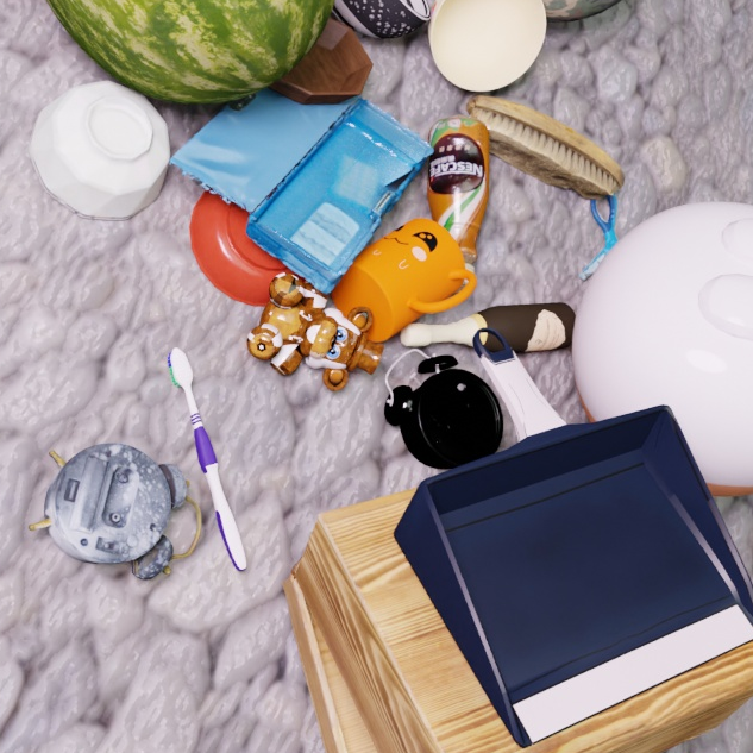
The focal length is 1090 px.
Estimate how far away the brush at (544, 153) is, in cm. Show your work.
Edges: (465, 107), (621, 188)
Actual size across the line of sight ≈ 17.8 cm
Size in the image = √((621 − 465)² + (188 − 107)²) = 176 px
Depth = focal length × actual size / size in the image = 1090 × 17.8 / 176 = 110.2 cm
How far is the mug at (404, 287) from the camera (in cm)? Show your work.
Edges: (337, 309), (457, 243)
Actual size across the line of sight ≈ 12.0 cm
Size in the image = √((457 − 337)² + (309 − 243)²) = 137 px
Depth = focal length × actual size / size in the image = 1090 × 12.0 / 137 = 95.5 cm
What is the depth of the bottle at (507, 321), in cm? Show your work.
Edges: (400, 333), (574, 326)
Actual size across the line of sight ≈ 16.3 cm
Size in the image = √((574 − 400)² + (333 − 326)²) = 174 px
Depth = focal length × actual size / size in the image = 1090 × 16.3 / 174 = 102.1 cm
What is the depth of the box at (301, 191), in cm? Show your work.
Edges: (205, 124), (366, 246)
Actual size across the line of sight ≈ 17.8 cm
Size in the image = √((366 − 205)² + (246 − 124)²) = 202 px
Depth = focal length × actual size / size in the image = 1090 × 17.8 / 202 = 96.0 cm
